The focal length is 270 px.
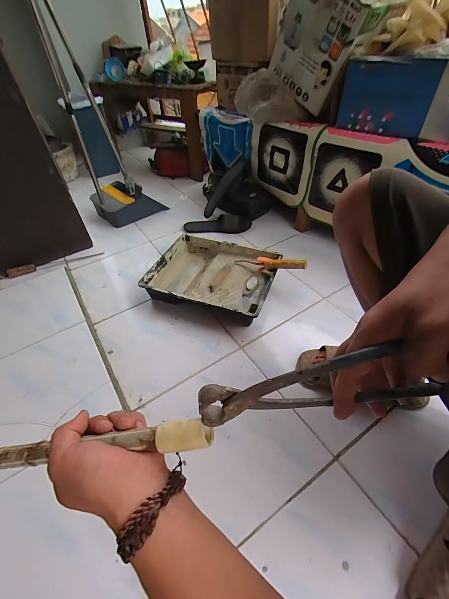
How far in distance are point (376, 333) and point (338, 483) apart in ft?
1.34

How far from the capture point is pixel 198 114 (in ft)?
3.89

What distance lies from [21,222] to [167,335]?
2.173ft

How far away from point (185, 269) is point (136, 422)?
0.70m

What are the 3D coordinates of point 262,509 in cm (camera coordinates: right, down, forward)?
(6.4, 35.7, 46.2)

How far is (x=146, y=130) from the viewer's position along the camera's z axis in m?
1.72

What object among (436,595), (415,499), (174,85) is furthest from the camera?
(174,85)

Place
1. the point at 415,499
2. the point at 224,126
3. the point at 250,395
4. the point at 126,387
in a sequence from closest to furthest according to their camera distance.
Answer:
the point at 250,395 → the point at 415,499 → the point at 126,387 → the point at 224,126

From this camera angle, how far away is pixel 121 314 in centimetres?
77.9

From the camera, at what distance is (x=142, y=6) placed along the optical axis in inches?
58.23

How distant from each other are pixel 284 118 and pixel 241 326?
716 millimetres

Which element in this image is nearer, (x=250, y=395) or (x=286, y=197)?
(x=250, y=395)

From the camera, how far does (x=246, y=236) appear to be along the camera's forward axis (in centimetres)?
103.0

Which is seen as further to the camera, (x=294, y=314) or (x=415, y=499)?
(x=294, y=314)

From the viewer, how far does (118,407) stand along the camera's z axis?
1.808ft

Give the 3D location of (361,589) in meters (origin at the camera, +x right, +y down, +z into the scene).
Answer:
(0.196, 0.416, 0.389)

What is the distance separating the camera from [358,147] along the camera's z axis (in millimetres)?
767

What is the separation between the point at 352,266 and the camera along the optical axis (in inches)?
17.65

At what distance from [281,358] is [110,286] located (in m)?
0.60

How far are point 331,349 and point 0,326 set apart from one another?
2.900 ft

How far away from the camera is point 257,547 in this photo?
42.0 centimetres

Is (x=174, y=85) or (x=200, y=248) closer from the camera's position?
(x=200, y=248)

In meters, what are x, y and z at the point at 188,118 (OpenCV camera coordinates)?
(-0.164, -0.827, 1.240)
